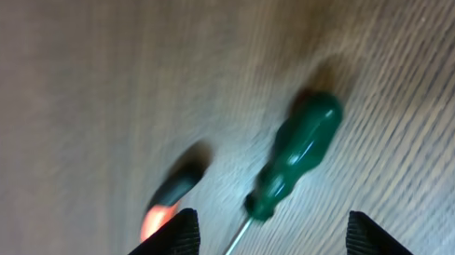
Question: From the wrist camera, does the green screwdriver show up left or right of the gripper?
Answer: Right.

Question: What forward distance along the tool axis separates the fingertips from the green screwdriver?
Answer: 29 millimeters.

